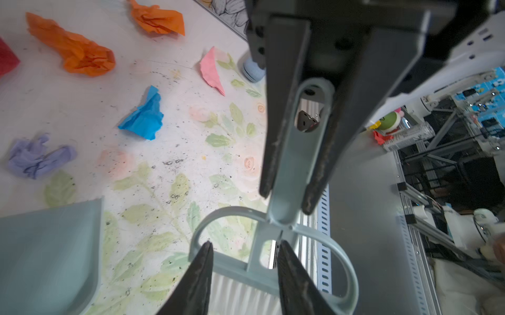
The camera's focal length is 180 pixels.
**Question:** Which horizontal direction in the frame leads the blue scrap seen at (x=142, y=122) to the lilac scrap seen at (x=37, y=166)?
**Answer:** Left

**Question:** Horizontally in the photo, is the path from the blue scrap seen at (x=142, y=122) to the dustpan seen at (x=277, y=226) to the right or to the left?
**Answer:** Right

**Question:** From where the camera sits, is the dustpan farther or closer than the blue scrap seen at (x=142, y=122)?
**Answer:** Closer

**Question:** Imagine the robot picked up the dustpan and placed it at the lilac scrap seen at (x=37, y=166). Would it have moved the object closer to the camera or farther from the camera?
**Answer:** Farther

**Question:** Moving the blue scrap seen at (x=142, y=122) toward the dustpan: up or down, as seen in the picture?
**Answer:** Down

